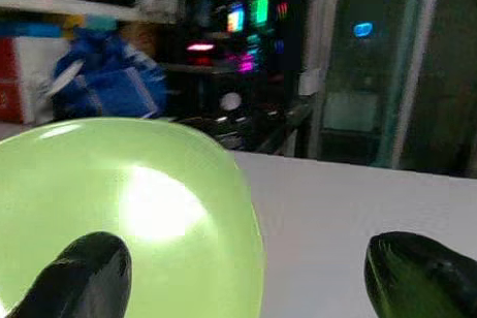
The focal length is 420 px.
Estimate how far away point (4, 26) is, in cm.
101.3
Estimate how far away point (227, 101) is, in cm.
110.9
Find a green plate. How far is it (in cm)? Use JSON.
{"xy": [154, 183], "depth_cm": 29.0}
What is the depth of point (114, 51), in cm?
103.0
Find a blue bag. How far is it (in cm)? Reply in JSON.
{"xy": [113, 80], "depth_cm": 101.9}
